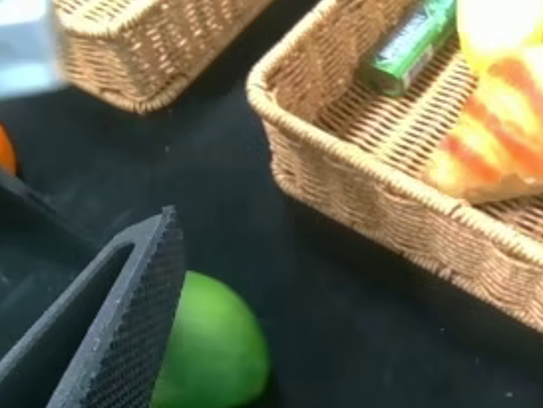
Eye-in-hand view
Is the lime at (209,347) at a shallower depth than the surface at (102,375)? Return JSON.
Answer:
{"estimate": false}
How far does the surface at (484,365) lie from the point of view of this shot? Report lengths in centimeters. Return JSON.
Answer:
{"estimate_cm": 30.0}
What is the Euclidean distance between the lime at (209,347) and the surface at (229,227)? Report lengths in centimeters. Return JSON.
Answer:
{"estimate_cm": 10.8}
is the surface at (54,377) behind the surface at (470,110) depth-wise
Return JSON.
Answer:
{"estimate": false}
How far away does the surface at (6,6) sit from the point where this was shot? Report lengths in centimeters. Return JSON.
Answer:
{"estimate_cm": 20.2}
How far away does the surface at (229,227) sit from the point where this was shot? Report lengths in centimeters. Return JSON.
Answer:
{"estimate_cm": 37.3}
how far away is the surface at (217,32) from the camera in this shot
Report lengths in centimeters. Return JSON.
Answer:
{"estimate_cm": 45.0}
